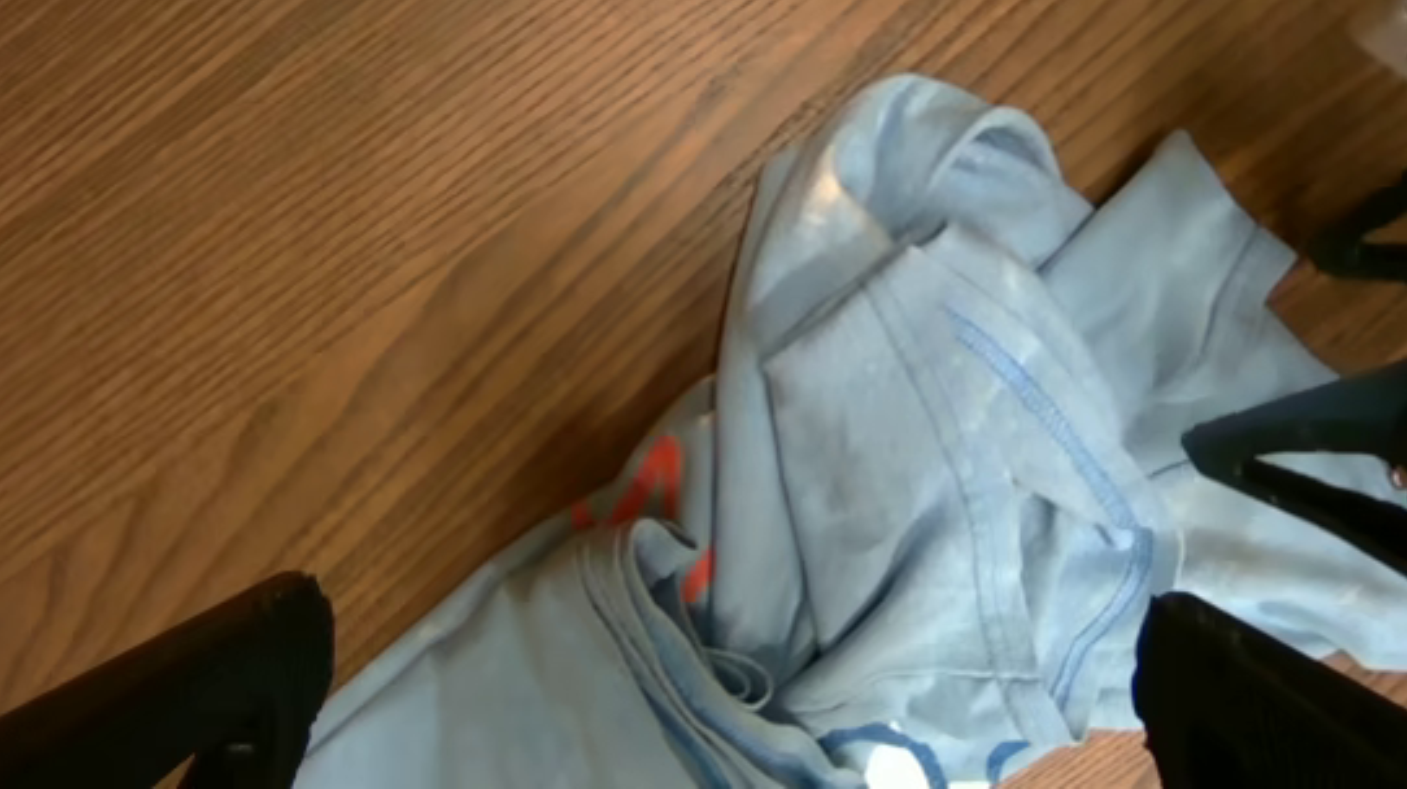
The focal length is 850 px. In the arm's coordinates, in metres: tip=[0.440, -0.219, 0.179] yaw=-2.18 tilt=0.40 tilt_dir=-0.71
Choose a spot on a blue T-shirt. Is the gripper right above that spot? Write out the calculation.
Blue T-shirt: at (946, 426)
Where the gripper would land: (713, 401)
Gap right in the picture ≈ 0.066 m
Gap up in the picture ≈ -0.004 m
Picture right, in the arm's axes = (cos(yaw), sin(yaw)) = (cos(-2.18), sin(-2.18)) = (-0.572, -0.820)
Picture up, in the arm's axes = (-sin(yaw), cos(yaw)) = (0.820, -0.572)
Move = gap right * picture right + gap up * picture up = 0.066 * (-0.572, -0.820) + (-0.004) * (0.820, -0.572) = (-0.041, -0.052) m
New position = tip + move = (0.440, -0.219) + (-0.041, -0.052) = (0.399, -0.271) m
Length of the move = sqrt((-0.041)^2 + (-0.052)^2) = 0.066 m
Lined up (within 0.02 m)? 0.066 >= 0.02, so no
